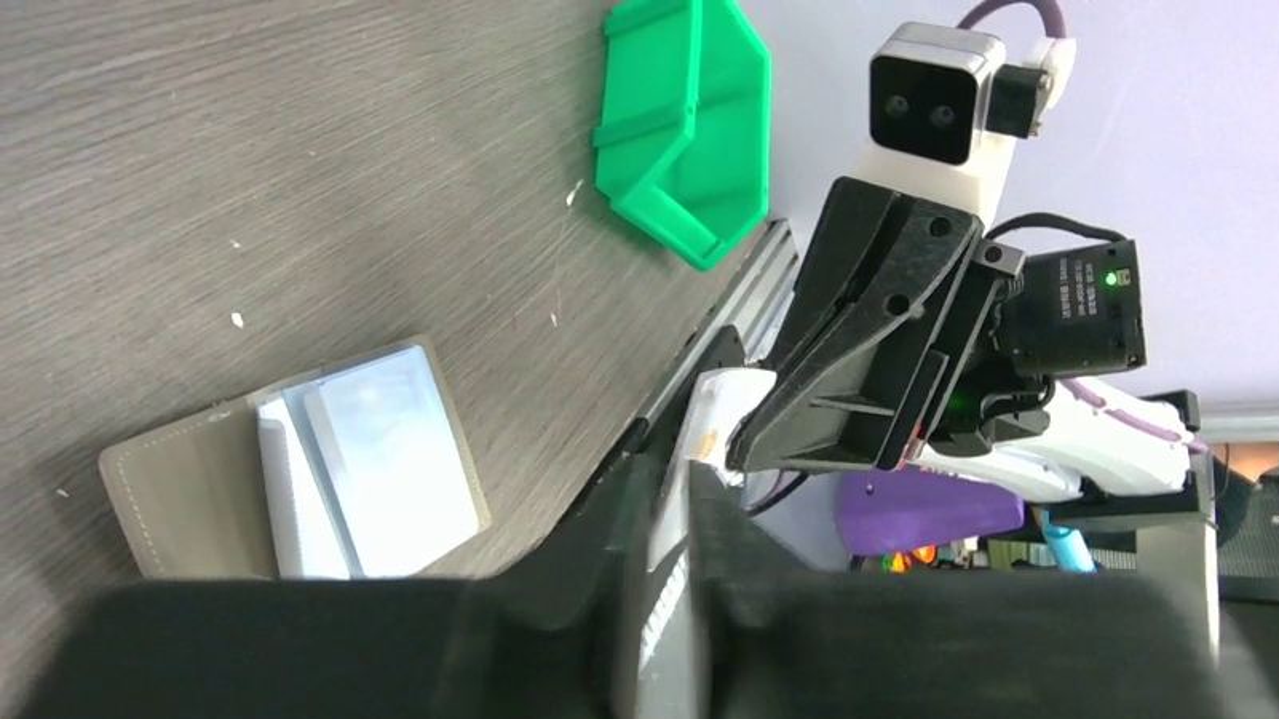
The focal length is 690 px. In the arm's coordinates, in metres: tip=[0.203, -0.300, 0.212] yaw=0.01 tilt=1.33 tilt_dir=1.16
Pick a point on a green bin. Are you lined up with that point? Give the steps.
Green bin: pixel (684, 131)
Going straight down, the gripper lands at: (211, 496)
Offset right in the picture: about 0.203 m
Offset up in the picture: about 0.230 m
Picture right, in the arm's axes = (cos(yaw), sin(yaw)) = (cos(0.01), sin(0.01)) = (1.000, 0.010)
Picture up, in the arm's axes = (-sin(yaw), cos(yaw)) = (-0.010, 1.000)
Move = offset right * picture right + offset up * picture up = 0.203 * (1.000, 0.010) + 0.230 * (-0.010, 1.000) = (0.201, 0.232) m
New position = tip + move = (0.203, -0.300) + (0.201, 0.232) = (0.404, -0.068) m
Length of the move = sqrt(0.201^2 + 0.232^2) = 0.307 m
Lined up (within 0.02 m)? 0.307 >= 0.02, so no
